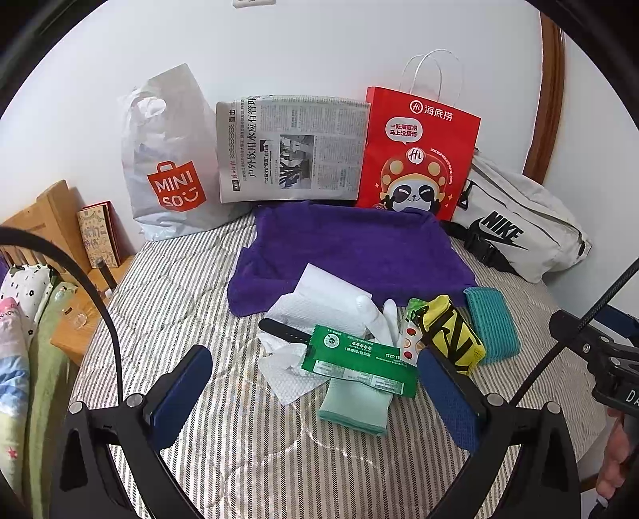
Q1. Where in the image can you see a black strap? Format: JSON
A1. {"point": [284, 330]}

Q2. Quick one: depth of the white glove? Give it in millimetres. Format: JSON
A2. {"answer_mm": 248}

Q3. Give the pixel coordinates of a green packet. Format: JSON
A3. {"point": [360, 361]}

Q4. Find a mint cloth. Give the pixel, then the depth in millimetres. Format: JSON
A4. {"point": [356, 407], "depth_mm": 219}

